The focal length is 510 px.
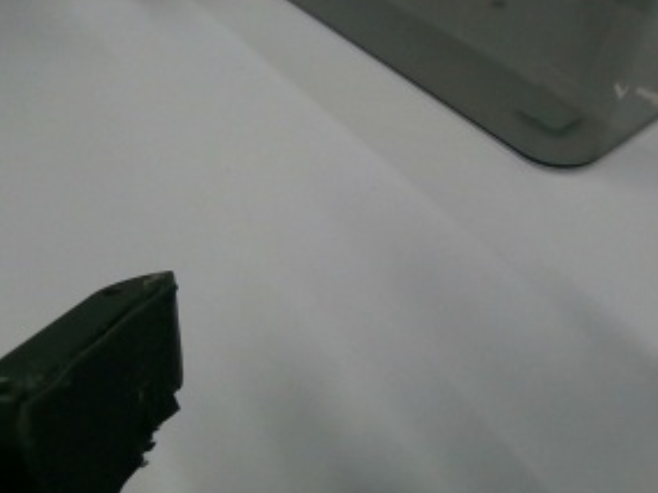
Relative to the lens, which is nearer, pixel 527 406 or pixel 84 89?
pixel 527 406

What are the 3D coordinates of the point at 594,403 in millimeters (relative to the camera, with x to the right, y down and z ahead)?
(73, 44, 132)

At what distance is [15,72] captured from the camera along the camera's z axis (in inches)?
11.04

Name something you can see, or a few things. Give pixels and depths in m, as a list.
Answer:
- box (557, 42): 0.240 m

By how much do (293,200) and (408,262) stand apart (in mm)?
53

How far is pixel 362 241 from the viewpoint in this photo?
0.178 meters

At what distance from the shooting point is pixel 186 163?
216mm

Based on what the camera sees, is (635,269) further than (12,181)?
No

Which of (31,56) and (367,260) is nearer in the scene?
(367,260)

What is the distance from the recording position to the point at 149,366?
76 mm

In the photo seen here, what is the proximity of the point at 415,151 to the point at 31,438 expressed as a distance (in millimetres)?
173

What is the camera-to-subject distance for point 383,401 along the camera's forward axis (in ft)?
0.463

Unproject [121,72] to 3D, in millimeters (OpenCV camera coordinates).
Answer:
(-105, -89, 268)

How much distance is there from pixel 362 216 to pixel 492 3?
16.8cm

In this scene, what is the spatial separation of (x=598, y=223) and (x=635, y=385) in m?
0.060

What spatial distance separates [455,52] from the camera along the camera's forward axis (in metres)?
0.243

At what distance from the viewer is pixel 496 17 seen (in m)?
0.260

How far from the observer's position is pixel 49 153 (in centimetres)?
23.2
